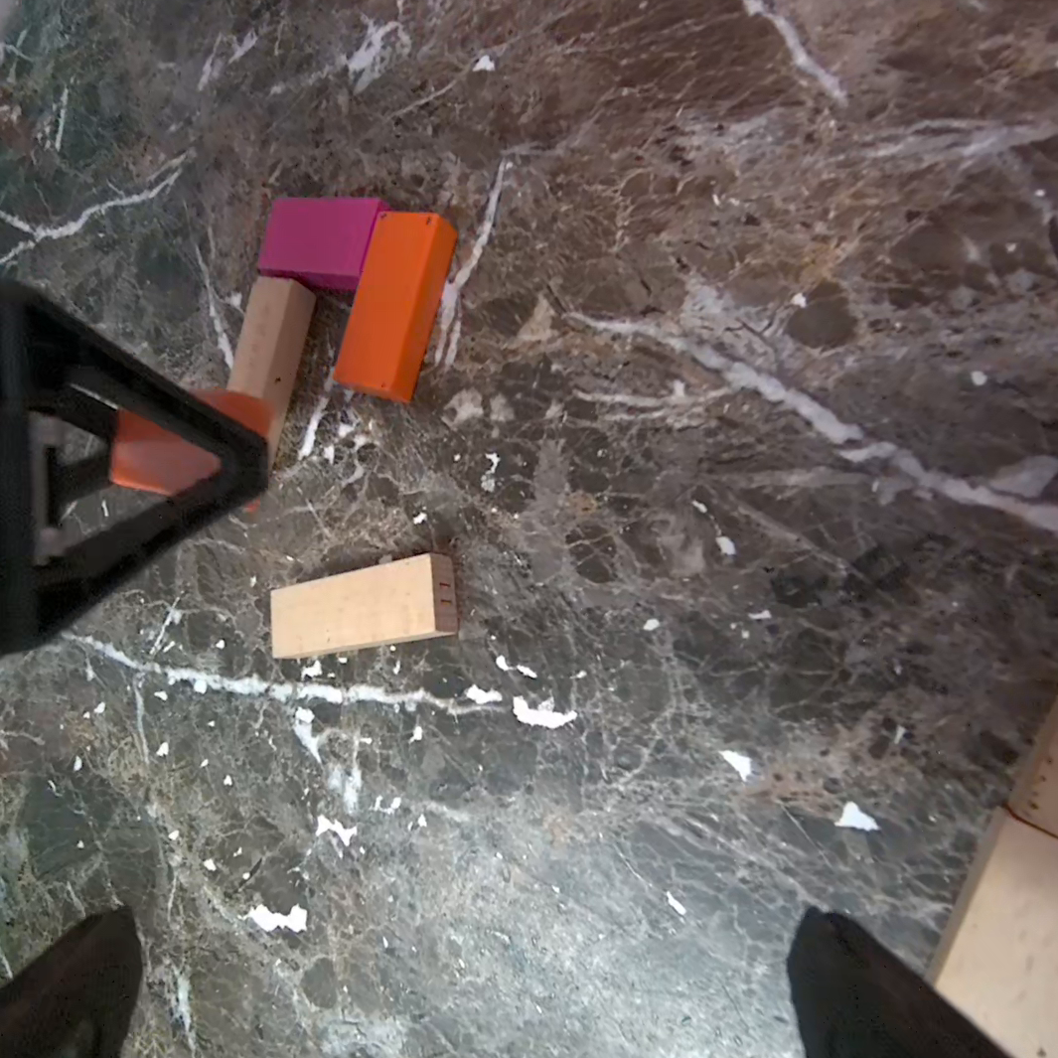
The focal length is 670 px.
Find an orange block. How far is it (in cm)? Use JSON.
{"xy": [410, 251], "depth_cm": 23.9}
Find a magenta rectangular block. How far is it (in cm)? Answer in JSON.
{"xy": [318, 234], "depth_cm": 26.5}
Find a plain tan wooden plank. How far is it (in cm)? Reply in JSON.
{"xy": [390, 603], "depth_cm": 22.7}
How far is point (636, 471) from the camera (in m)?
0.201
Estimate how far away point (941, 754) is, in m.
0.155
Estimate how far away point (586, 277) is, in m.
0.217
